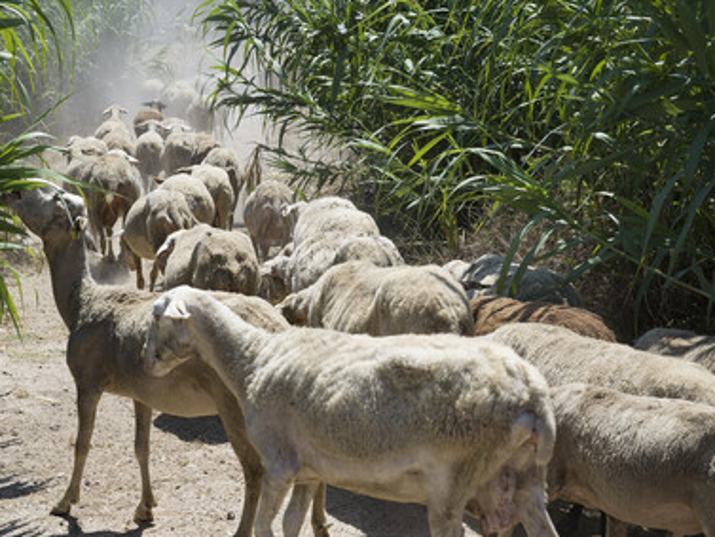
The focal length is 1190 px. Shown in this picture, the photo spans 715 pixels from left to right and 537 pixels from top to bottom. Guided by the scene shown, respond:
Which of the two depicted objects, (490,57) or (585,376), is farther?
(490,57)

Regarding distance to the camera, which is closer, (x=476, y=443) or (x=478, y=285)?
(x=476, y=443)

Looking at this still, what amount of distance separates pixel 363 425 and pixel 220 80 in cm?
763

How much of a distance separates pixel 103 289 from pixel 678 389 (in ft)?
10.8

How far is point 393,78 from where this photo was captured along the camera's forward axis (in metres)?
11.1

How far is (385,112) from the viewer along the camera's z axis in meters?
11.8

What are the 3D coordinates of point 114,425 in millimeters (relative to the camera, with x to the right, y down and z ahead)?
(-1643, 1065, 7988)

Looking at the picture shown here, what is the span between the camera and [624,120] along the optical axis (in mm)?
6521

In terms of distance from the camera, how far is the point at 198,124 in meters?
25.9

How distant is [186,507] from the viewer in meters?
6.69

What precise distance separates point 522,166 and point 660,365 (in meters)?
3.81

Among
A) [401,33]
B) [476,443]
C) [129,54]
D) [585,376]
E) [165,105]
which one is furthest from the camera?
[129,54]

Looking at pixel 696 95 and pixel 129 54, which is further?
pixel 129 54

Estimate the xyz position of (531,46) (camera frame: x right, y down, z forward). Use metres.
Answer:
(1.22, -1.55, 8.32)

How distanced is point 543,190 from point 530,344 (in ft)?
3.19

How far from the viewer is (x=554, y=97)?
23.2 feet

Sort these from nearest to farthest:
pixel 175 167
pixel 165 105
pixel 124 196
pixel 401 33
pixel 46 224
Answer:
pixel 46 224 < pixel 401 33 < pixel 124 196 < pixel 175 167 < pixel 165 105

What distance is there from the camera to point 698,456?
487 centimetres

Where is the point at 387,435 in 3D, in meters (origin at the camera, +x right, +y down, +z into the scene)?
(0.12, 0.66, 4.71)

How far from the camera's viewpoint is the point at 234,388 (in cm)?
540

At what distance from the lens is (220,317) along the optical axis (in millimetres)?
5484

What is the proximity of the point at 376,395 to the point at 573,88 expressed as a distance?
2930mm

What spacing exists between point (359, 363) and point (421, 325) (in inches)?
73.4
